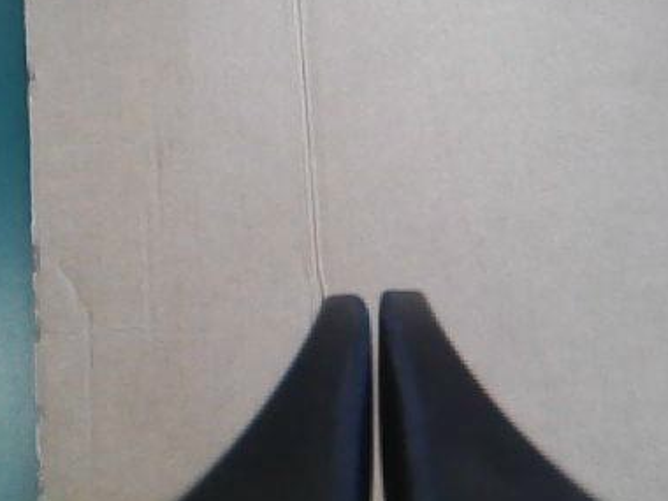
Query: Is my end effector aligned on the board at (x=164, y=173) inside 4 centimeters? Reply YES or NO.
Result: NO.
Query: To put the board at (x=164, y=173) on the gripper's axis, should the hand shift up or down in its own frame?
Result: Down.
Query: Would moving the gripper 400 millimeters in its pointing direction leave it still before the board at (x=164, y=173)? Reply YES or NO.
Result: NO.
